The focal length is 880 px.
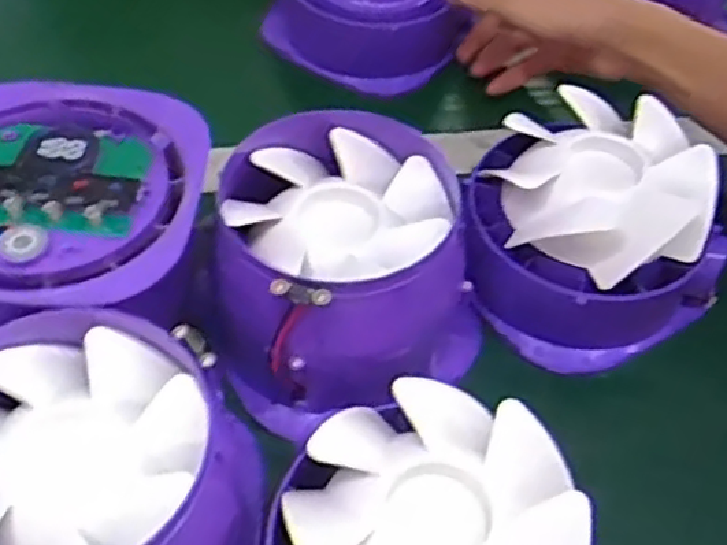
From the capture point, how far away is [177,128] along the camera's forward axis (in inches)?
16.91

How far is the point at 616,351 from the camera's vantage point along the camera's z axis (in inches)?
18.52

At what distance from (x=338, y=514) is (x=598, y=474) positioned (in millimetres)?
155

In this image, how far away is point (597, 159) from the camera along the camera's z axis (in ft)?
1.517

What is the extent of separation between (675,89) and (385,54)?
7.49 inches

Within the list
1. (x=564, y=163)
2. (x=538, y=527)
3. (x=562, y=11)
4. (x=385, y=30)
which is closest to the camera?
(x=538, y=527)

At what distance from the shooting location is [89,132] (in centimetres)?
42.6

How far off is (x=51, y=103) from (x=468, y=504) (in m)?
0.281

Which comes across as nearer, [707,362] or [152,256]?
[152,256]

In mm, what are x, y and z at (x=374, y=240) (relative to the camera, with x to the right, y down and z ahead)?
(5, -15, 416)

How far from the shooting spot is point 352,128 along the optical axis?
453mm

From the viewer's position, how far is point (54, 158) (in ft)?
1.350

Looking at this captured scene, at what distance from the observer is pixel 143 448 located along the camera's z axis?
1.112 feet

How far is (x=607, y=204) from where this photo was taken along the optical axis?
44.1 centimetres

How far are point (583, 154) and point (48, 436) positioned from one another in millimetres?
296

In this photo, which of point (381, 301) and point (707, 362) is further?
point (707, 362)

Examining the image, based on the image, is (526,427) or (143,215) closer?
(526,427)

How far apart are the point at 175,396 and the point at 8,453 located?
0.066m

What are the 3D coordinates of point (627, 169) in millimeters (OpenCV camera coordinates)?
(136, -53, 458)

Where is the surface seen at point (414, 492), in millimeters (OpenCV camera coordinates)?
(19, 84, 340)

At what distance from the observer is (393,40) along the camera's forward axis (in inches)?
23.19

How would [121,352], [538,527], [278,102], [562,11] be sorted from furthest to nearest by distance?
[278,102]
[562,11]
[121,352]
[538,527]

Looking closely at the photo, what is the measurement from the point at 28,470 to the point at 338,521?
0.119 meters
